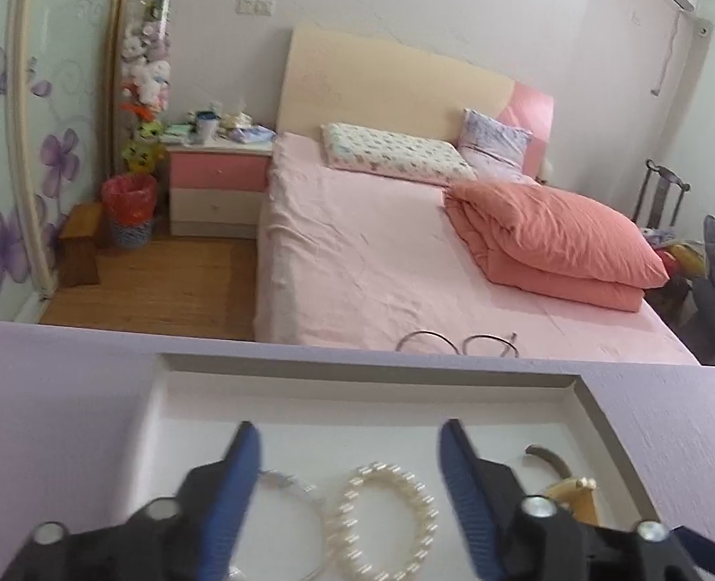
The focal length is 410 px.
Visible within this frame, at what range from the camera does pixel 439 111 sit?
193.6 centimetres

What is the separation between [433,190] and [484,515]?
5.441 feet

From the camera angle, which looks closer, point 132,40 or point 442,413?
point 442,413

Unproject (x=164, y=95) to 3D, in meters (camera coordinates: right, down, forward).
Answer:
(-0.884, -0.935, 1.594)

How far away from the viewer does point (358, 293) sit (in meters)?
0.930

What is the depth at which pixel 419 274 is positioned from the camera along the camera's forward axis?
1.069m

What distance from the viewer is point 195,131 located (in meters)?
1.662

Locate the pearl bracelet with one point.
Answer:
[382,534]

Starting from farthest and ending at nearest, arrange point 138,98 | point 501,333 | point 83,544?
point 138,98, point 501,333, point 83,544

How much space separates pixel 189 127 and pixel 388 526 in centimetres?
192.3

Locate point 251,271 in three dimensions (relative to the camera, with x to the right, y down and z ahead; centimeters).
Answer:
(-44.1, -8.2, 166.4)

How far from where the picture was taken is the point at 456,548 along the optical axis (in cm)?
19.2

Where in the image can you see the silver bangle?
[280, 534]

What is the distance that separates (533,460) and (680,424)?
0.245 m

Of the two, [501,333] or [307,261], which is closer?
[501,333]

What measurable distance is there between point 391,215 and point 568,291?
24.34 inches

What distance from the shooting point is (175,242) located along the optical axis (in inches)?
68.49

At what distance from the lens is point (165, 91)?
5.208ft

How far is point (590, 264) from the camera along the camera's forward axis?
1.062 meters
